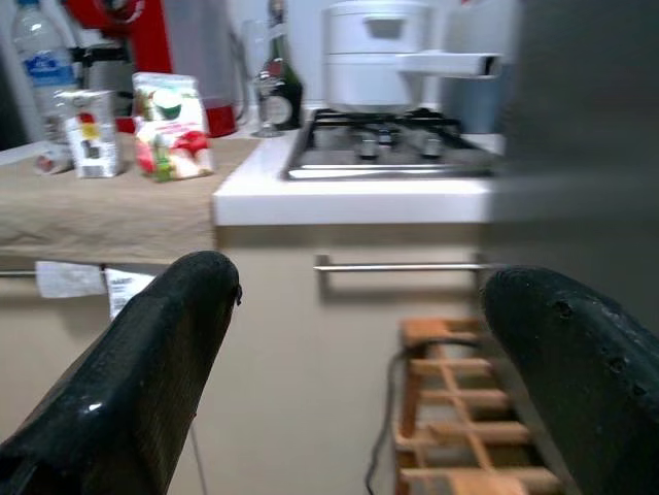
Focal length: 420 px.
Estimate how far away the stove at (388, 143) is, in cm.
58.9
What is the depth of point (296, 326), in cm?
50.8
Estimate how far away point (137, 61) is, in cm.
68.4
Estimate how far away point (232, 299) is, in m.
0.099
